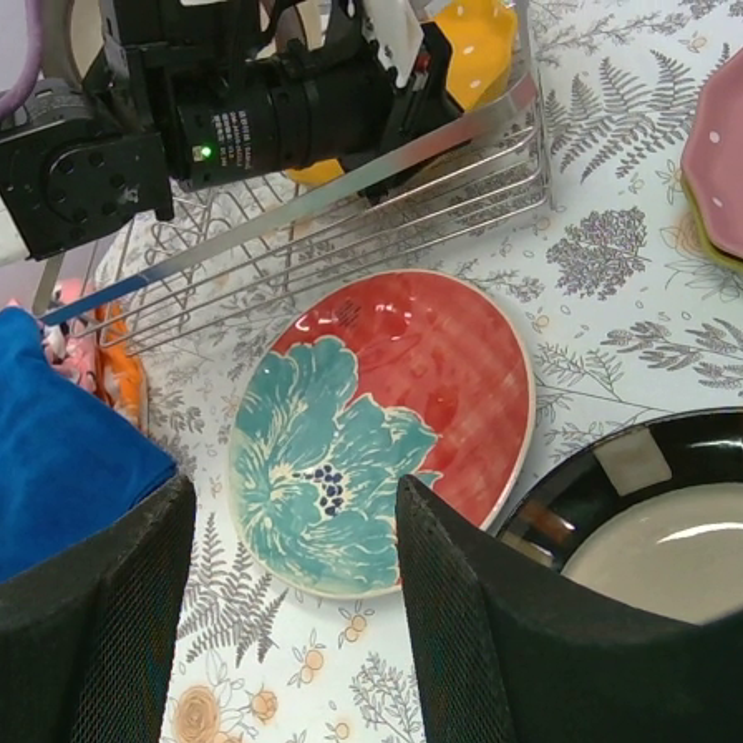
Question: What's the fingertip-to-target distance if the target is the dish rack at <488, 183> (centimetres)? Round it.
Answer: 38 cm

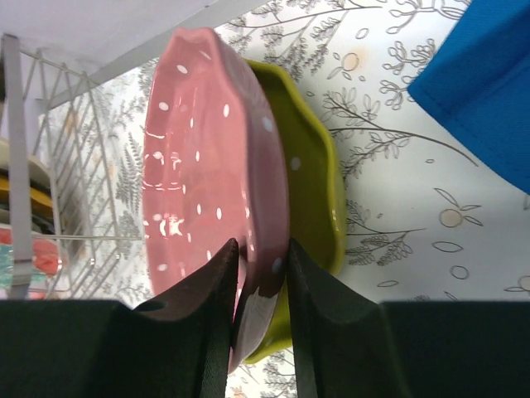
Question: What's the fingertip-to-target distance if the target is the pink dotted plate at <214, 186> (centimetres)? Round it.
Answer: 6 cm

